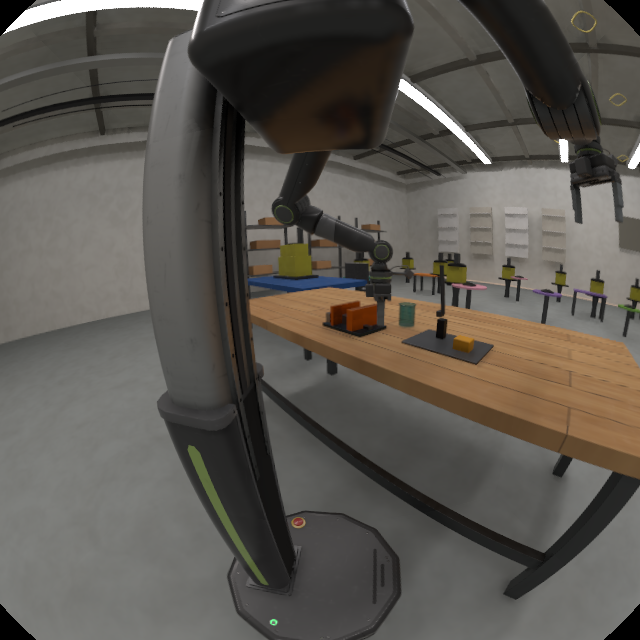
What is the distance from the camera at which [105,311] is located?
5.14 m

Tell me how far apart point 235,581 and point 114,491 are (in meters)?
0.99

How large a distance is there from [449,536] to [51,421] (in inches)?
115.10

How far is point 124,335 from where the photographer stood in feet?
12.03

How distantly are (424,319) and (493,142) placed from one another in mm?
9605

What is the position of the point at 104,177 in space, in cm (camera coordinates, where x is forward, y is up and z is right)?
(431.7, 372.6, -563.5)

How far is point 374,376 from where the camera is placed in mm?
713

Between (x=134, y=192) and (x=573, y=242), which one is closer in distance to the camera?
(x=134, y=192)

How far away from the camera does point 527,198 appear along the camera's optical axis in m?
7.11

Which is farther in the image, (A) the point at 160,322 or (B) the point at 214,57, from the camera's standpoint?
(A) the point at 160,322

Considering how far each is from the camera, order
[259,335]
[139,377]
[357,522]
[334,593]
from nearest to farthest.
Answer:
[334,593] < [357,522] < [139,377] < [259,335]

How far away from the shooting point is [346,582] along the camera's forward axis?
44.9 cm

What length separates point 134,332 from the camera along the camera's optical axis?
3.84 meters

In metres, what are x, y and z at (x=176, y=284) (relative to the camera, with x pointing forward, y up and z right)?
(0.230, 0.036, -0.144)

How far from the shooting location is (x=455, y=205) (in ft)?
32.24

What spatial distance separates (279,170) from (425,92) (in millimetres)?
5173

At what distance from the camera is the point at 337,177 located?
29.304 feet

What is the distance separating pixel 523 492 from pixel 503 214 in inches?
439.92

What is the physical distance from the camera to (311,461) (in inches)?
50.54

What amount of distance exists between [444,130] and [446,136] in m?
0.62

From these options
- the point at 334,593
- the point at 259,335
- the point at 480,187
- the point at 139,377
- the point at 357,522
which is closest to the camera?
the point at 334,593

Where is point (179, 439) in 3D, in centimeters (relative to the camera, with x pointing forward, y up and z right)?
(27.0, -15.2, -17.9)

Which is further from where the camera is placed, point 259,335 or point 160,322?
point 259,335
